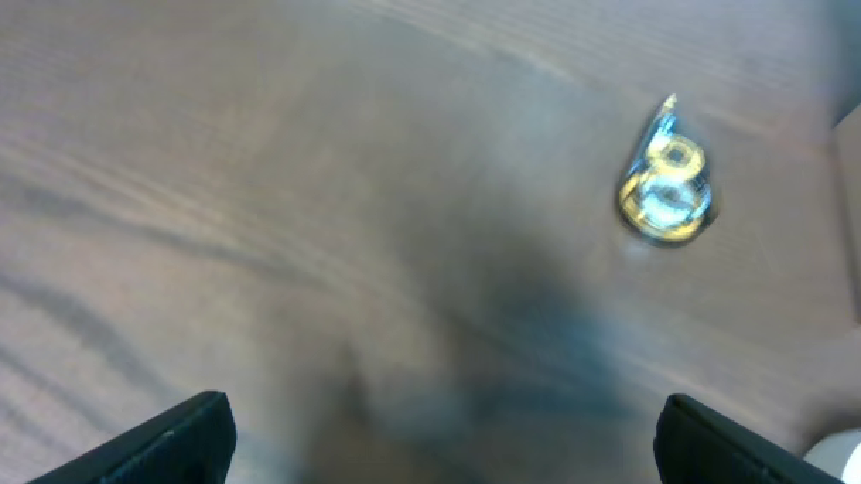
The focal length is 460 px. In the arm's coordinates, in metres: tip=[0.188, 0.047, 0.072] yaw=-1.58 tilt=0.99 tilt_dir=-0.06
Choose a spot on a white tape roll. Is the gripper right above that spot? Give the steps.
White tape roll: at (848, 453)
Going straight down, the gripper lands at: (419, 463)
Offset right in the picture ~ 0.147 m
Offset up in the picture ~ 0.003 m
Picture right, in the arm's axes = (cos(yaw), sin(yaw)) = (cos(-1.58), sin(-1.58)) = (-0.009, -1.000)
Picture up, in the arm's axes = (-sin(yaw), cos(yaw)) = (1.000, -0.009)
Move = offset right * picture right + offset up * picture up = 0.147 * (-0.009, -1.000) + 0.003 * (1.000, -0.009) = (0.002, -0.147) m
New position = tip + move = (0.188, 0.047) + (0.002, -0.147) = (0.190, -0.100) m
Distance to move = sqrt(0.002**2 + (-0.147)**2) = 0.147 m
Lined up (within 0.02 m)? 0.147 >= 0.02, so no
